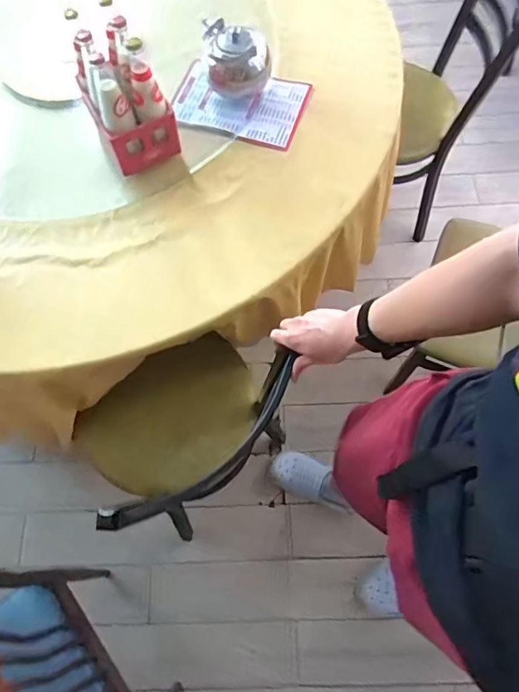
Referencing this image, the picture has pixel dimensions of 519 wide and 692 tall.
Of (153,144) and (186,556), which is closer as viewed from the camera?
(153,144)

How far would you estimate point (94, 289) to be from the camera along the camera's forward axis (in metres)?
0.882

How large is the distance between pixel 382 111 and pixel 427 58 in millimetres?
1640

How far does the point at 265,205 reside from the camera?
3.172ft

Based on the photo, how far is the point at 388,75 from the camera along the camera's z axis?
3.598 ft

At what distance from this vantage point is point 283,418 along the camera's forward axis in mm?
1523

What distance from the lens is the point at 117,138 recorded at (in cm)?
87.6

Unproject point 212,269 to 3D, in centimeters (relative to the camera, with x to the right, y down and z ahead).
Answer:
(-9.0, -14.6, 91.5)

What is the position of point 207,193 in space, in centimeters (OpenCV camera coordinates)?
(-10.5, -30.4, 95.6)

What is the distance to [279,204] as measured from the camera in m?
0.979

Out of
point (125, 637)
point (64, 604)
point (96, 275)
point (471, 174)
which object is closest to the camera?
point (96, 275)

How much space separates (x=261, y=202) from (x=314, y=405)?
2.621ft

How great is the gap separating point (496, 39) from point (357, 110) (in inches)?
31.70

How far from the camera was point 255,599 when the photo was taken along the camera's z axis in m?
1.369

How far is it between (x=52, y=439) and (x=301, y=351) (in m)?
0.709

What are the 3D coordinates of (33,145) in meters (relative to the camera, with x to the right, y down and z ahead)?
(-0.562, -0.499, 1.180)

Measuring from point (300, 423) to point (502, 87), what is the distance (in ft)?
5.616

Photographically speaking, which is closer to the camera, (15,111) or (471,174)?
(15,111)

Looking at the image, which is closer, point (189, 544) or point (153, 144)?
point (153, 144)

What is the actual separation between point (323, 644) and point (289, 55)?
149.3 centimetres

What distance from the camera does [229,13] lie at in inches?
46.35

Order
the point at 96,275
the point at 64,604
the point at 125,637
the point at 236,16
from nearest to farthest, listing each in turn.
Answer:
the point at 96,275
the point at 64,604
the point at 236,16
the point at 125,637

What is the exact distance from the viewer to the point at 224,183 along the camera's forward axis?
97.8 centimetres
